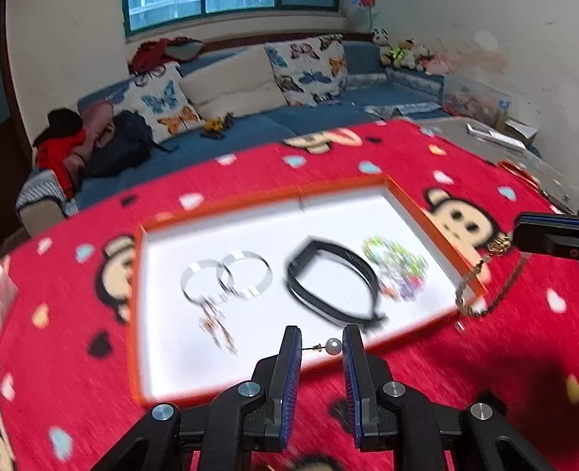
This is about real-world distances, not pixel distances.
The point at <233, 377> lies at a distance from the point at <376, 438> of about 16.4 centimeters.
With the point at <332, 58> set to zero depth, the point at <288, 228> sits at -143.6 centimeters.
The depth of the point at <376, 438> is 5.8 centimeters.
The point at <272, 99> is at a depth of 166.4 centimeters.
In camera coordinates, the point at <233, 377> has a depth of 19.8 centimeters.
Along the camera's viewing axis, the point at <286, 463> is 14.9 centimeters out.
